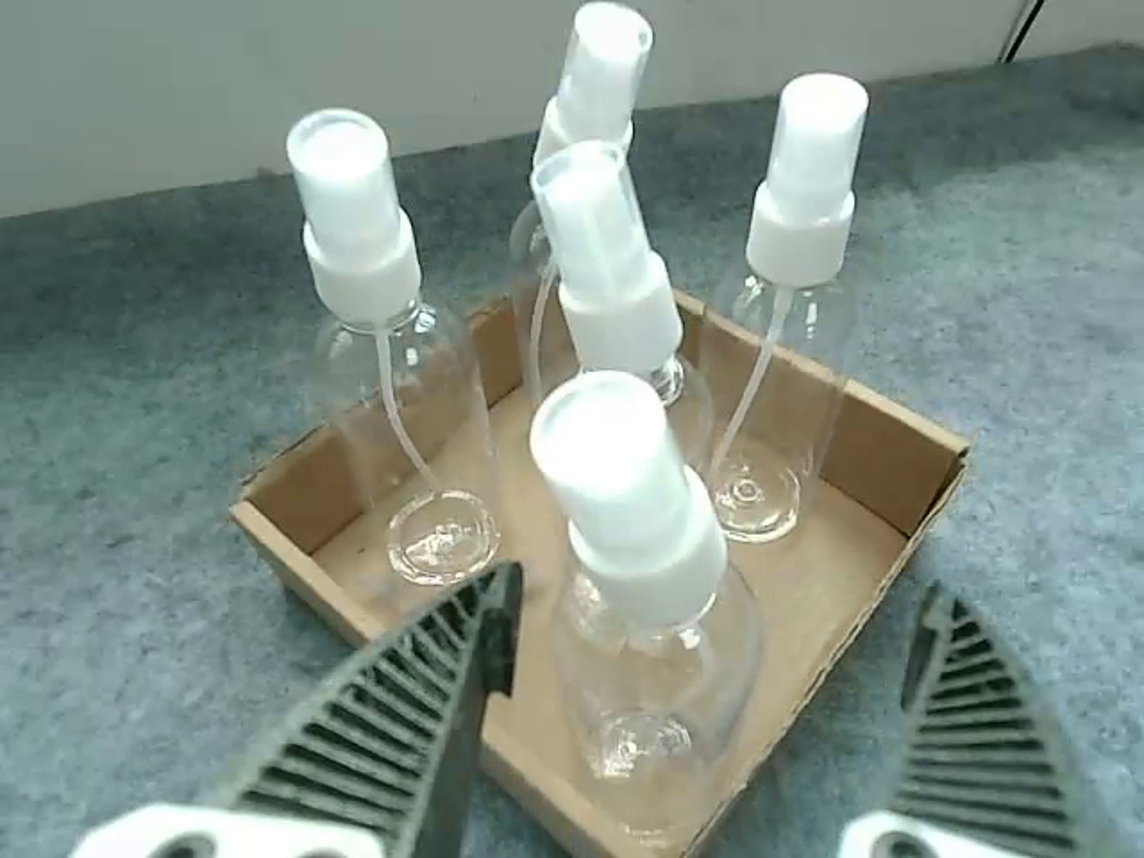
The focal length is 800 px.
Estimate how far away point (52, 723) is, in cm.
23.3
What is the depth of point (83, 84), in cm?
35.8
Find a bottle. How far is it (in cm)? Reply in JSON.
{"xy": [776, 410], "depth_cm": 22.9}
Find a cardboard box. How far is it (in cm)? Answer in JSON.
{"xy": [891, 472], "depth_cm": 25.5}
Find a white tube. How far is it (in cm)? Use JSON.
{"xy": [783, 294], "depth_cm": 20.3}
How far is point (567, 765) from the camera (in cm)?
22.0
